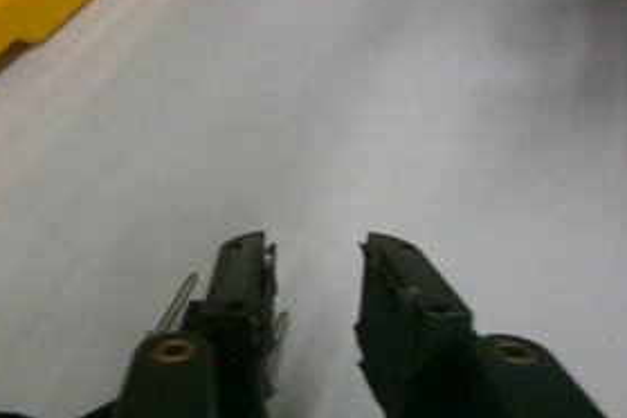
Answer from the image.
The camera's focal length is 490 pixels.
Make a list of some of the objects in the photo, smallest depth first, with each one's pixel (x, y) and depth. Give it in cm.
1. metal screw: [279, 326]; 13.5 cm
2. metal screw: [185, 291]; 13.8 cm

